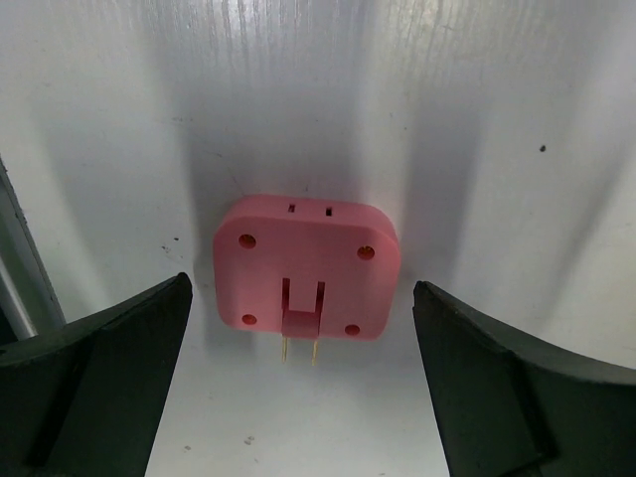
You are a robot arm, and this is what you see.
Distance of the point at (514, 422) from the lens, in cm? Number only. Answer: 7.3
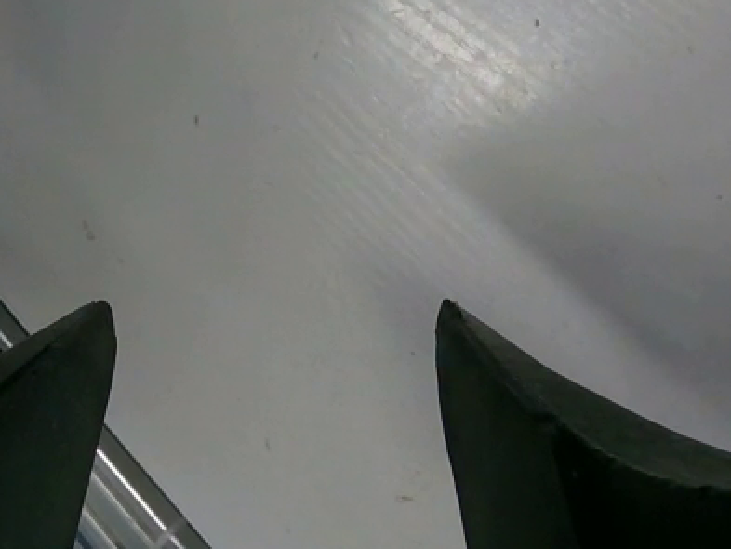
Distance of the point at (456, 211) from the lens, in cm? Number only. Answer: 21.1
